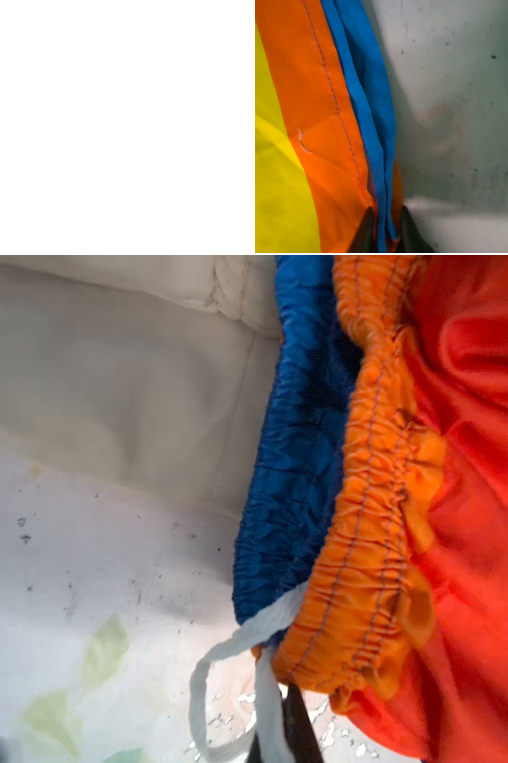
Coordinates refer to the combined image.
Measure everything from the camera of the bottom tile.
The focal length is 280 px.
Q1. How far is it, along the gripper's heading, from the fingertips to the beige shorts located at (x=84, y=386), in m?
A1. 0.067m.

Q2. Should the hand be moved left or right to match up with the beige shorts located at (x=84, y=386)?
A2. Left.

